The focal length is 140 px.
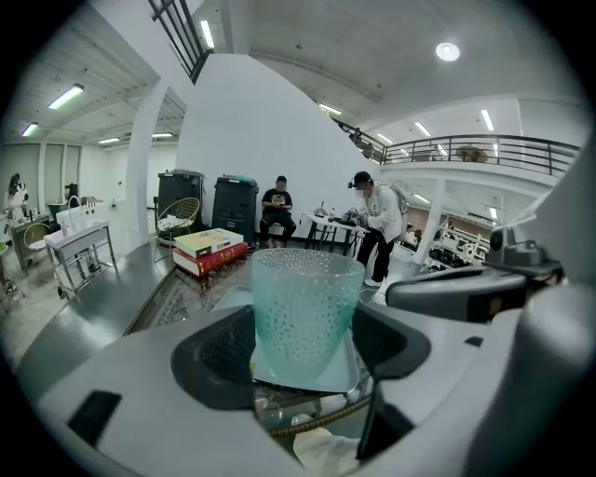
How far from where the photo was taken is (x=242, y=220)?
5.929 feet

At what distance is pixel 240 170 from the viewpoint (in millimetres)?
2164

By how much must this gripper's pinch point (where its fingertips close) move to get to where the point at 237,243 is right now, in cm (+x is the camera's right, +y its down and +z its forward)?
(-27.2, -3.0, 46.5)

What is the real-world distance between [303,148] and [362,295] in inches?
102.36

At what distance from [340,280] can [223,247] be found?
0.533 meters

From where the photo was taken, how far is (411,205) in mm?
4712

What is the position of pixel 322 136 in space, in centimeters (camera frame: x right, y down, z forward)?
(45.3, -198.6, 237.5)

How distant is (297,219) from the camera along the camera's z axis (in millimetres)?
2722

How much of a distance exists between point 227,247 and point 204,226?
1.996 meters

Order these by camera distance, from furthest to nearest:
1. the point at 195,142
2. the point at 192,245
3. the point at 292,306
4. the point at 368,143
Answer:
the point at 368,143
the point at 195,142
the point at 192,245
the point at 292,306

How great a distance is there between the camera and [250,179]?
1.752 meters

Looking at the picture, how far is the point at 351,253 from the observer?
297.2 centimetres

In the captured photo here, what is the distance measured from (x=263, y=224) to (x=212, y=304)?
5.971 feet

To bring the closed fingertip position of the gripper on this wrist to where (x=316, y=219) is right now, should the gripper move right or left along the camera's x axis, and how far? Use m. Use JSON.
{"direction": "right", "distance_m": 0.181}

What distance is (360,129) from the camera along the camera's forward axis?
13.403 feet

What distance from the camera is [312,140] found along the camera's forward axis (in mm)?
2347

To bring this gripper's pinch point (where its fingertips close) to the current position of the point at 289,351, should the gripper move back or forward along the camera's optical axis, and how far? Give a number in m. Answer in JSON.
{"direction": "back", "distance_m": 0.041}

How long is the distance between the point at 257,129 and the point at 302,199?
150.6 cm

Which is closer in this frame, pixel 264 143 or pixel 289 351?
pixel 289 351

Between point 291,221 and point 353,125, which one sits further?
point 353,125

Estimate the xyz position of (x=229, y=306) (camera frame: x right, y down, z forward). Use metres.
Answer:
(-0.182, 0.178, 0.326)

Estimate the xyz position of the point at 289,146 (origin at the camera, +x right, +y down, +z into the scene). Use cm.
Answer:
(-18.4, -165.3, 227.4)

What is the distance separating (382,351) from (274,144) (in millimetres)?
2775

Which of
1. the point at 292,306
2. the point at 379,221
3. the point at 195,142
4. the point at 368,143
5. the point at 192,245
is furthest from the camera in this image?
the point at 368,143

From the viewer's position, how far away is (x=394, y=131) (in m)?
3.874

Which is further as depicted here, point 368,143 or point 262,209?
point 368,143

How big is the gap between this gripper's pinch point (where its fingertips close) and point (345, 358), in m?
0.257
